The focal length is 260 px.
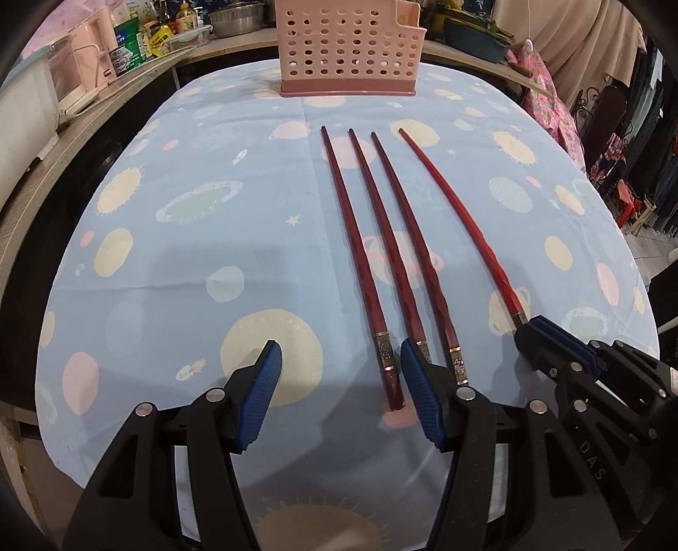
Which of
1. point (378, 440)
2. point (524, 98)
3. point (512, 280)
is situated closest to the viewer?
point (378, 440)

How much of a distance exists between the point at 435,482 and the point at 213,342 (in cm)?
13.9

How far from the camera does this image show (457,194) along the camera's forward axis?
188 mm

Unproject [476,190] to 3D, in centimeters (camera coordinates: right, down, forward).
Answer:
(11.7, -7.2, 19.2)

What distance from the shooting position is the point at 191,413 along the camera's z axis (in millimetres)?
63

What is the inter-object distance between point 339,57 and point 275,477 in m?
0.384

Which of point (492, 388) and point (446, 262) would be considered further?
point (446, 262)

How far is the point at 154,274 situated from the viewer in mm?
144

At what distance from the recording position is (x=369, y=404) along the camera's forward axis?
0.377 feet

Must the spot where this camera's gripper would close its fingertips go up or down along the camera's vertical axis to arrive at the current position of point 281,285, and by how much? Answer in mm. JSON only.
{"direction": "up", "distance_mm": 29}

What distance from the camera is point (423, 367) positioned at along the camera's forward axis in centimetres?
9.2

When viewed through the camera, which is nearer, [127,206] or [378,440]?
[378,440]

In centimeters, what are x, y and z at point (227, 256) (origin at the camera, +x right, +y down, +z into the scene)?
(-7.0, -1.2, 15.3)

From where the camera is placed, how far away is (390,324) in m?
0.135

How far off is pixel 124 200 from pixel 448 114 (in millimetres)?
379

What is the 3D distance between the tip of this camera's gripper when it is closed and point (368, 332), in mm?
16

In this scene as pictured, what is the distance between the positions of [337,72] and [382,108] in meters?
0.080

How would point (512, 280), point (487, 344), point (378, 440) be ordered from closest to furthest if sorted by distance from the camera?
point (378, 440)
point (487, 344)
point (512, 280)

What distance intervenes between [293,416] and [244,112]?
1.005 ft

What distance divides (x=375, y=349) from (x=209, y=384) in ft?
0.292

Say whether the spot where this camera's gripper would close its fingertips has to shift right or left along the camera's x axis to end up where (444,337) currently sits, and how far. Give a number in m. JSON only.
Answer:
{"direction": "right", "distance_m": 0.057}

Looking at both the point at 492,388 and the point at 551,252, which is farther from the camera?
the point at 551,252

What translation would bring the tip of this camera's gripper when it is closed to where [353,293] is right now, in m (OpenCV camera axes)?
(0.008, -0.024, 0.013)

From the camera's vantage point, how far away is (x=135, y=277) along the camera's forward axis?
0.467 feet

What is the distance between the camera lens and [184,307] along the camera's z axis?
0.442ft

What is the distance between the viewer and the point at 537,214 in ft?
0.605

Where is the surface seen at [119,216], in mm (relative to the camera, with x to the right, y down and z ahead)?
(-202, -53, 170)
